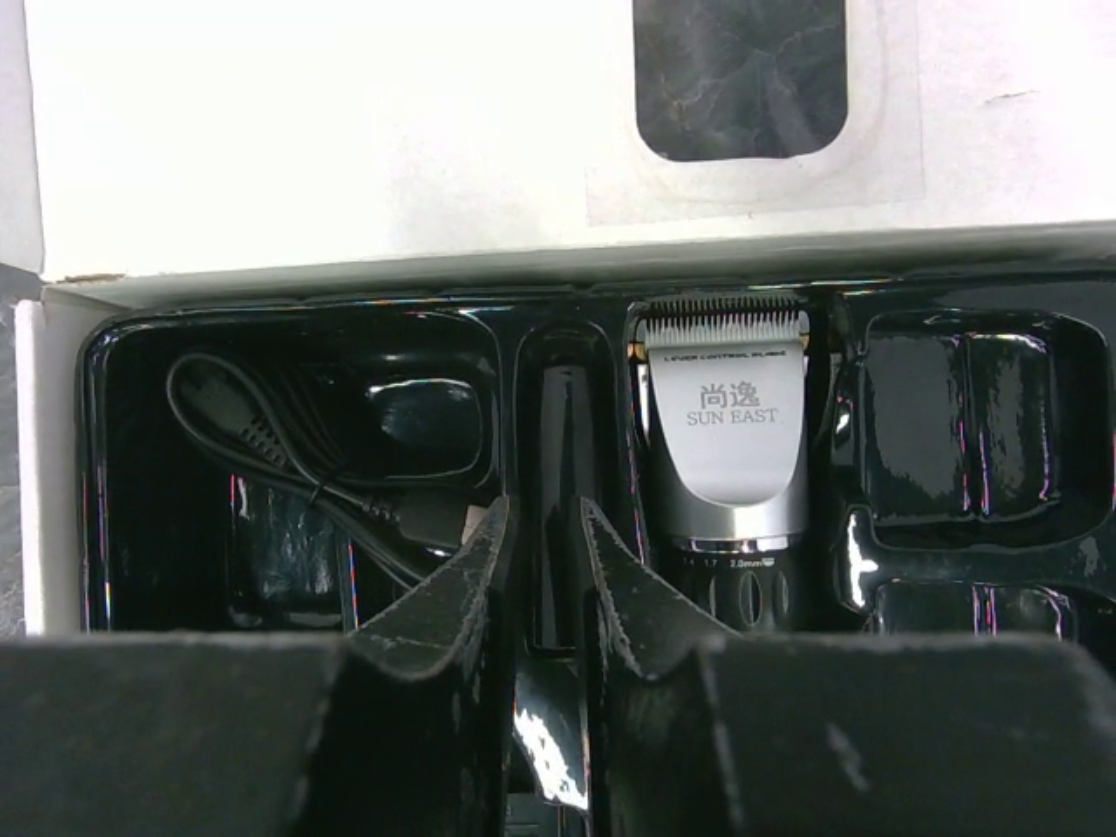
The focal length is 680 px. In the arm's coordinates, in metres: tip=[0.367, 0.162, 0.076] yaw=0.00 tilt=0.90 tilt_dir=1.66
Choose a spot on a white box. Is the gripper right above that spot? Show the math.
White box: at (238, 147)
Spot straight below the gripper: (553, 509)
Gap right in the image ≈ -0.070 m
Gap up in the image ≈ 0.084 m
Image right, in the arm's axes = (cos(yaw), sin(yaw)) = (cos(0.00), sin(0.00)) = (1.000, 0.000)
Image up, in the arm's axes = (-sin(yaw), cos(yaw)) = (0.000, 1.000)
Move = gap right × image right + gap up × image up = -0.070 × (1.000, 0.000) + 0.084 × (0.000, 1.000) = (-0.070, 0.084) m
Goal = tip + move = (0.367, 0.162) + (-0.070, 0.084) = (0.297, 0.246) m
Distance to move = √((-0.070)² + 0.084²) = 0.109 m
Lined up (within 0.02 m)? 0.109 ≥ 0.02, so no
